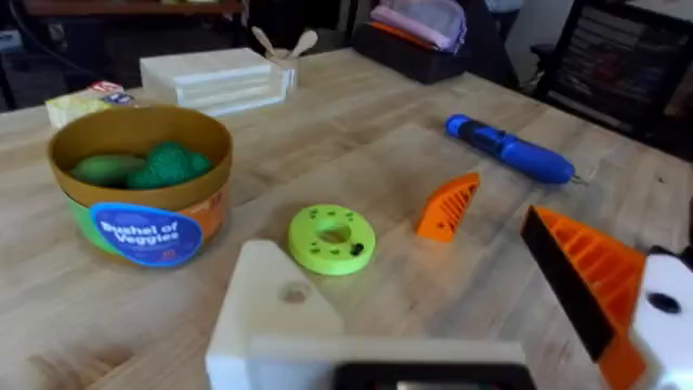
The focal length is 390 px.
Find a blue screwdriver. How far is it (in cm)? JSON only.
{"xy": [537, 161], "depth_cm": 57.7}
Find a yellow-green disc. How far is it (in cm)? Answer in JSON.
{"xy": [330, 232], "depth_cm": 41.4}
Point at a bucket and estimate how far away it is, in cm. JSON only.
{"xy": [149, 226], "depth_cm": 30.1}
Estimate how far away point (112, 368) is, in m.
0.273
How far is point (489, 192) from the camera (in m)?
0.546
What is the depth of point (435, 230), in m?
0.437
